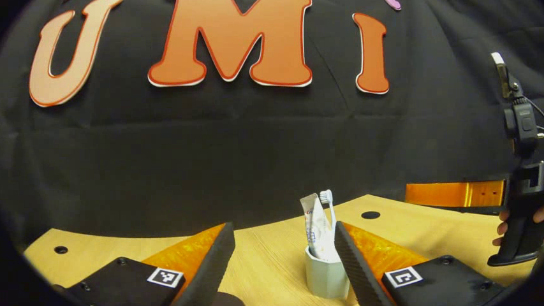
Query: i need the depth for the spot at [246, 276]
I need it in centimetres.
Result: 32.0 cm
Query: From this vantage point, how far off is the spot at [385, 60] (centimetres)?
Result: 56.6 cm
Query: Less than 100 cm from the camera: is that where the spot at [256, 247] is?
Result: yes
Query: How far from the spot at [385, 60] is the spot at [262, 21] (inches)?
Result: 18.1 in
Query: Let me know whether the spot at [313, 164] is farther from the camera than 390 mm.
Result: yes
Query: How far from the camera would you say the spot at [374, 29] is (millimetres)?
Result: 518 mm
